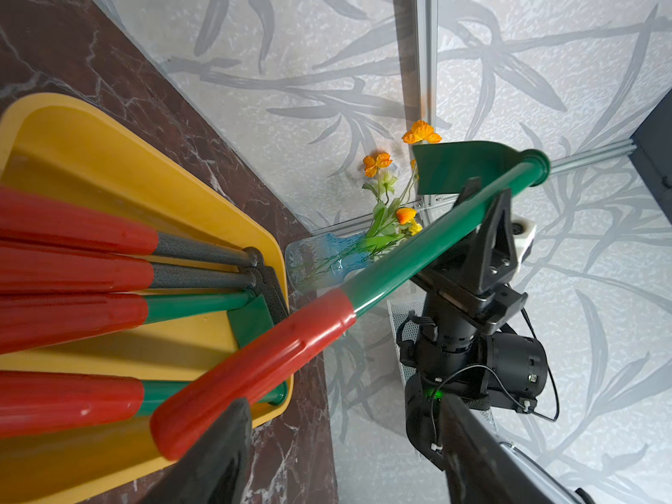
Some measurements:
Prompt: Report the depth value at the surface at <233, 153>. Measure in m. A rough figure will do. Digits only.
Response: 0.55

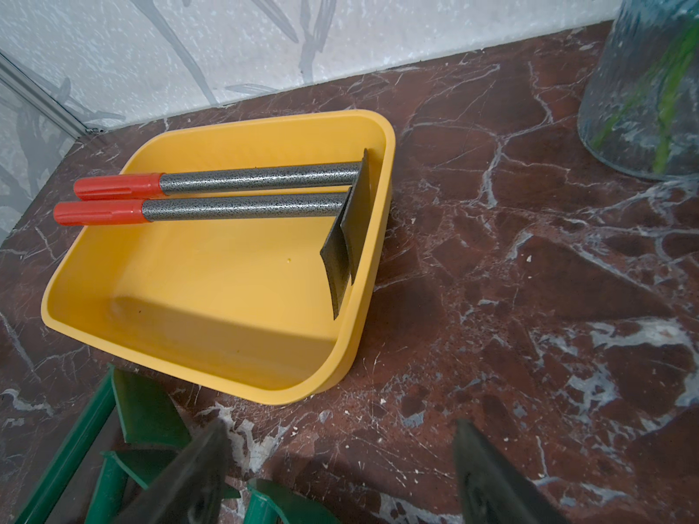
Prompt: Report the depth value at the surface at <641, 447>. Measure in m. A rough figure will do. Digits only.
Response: 0.18

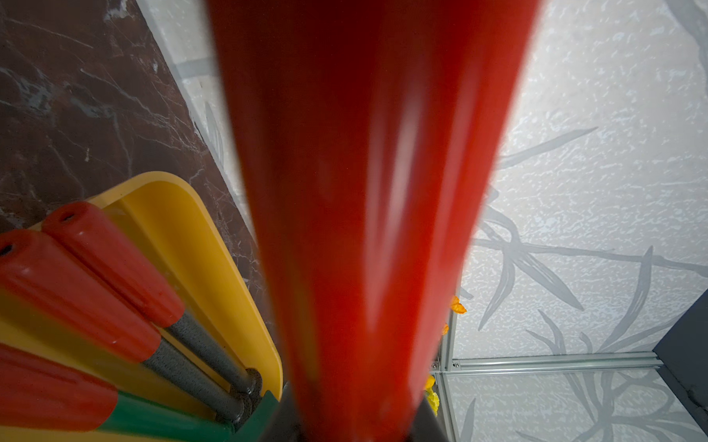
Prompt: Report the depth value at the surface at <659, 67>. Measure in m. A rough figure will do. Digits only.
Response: 0.35

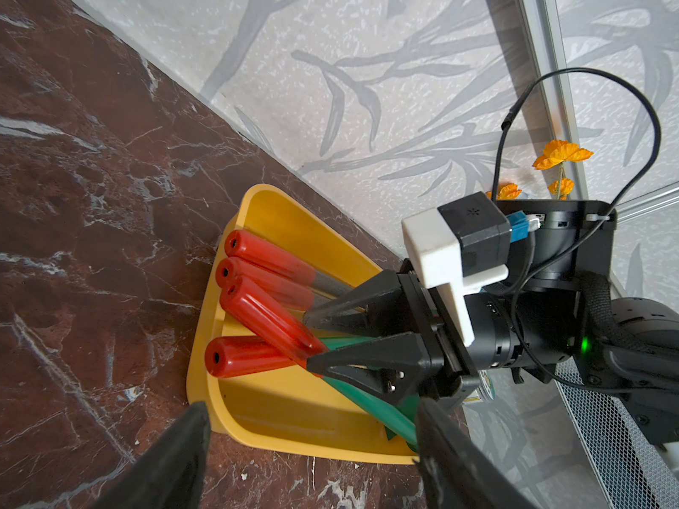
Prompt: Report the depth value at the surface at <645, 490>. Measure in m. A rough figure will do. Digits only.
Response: 0.54

